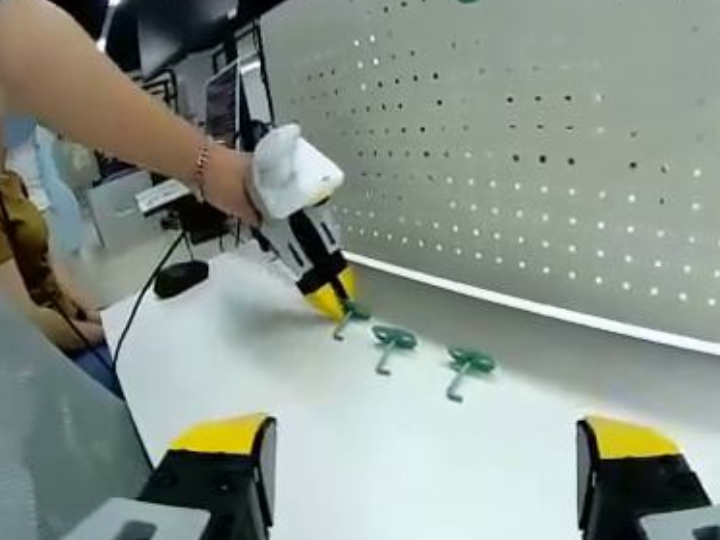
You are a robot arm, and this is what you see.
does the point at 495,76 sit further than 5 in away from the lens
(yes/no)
yes
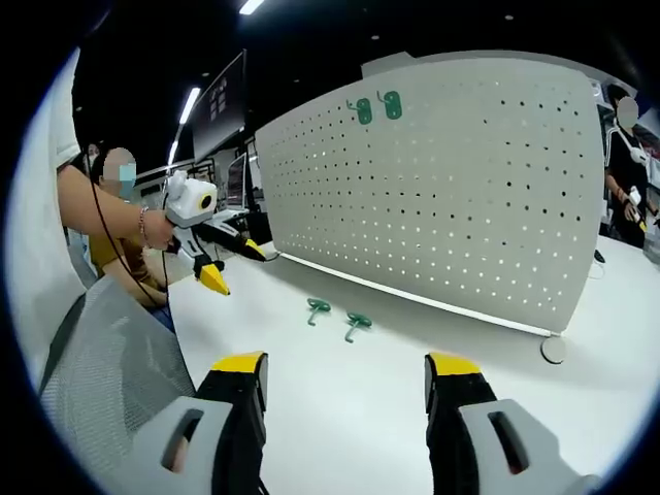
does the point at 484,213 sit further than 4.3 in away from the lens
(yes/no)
yes
